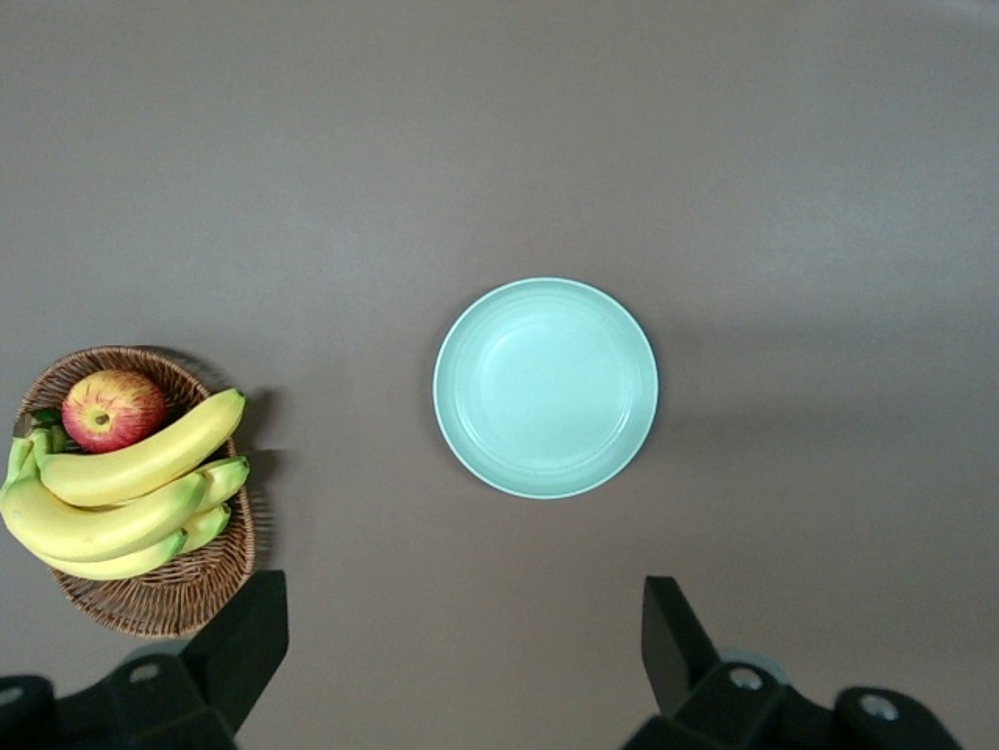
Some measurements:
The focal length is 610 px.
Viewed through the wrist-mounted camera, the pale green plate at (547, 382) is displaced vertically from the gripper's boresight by 3 centimeters up.
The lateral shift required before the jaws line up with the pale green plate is 5 centimeters right.
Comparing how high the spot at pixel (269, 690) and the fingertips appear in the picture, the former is lower.
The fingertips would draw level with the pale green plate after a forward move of 40 centimeters.
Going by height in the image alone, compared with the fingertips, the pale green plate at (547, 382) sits higher.
